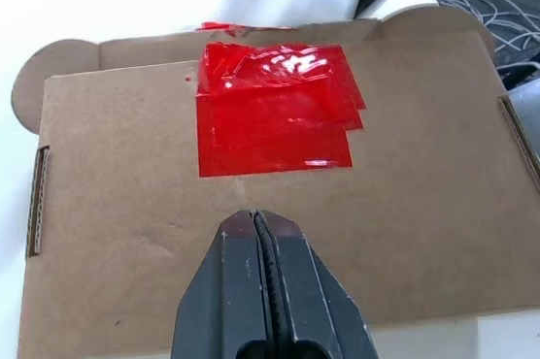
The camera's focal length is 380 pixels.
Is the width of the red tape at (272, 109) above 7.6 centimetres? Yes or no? no
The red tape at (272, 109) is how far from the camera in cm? ~12.0 centimetres
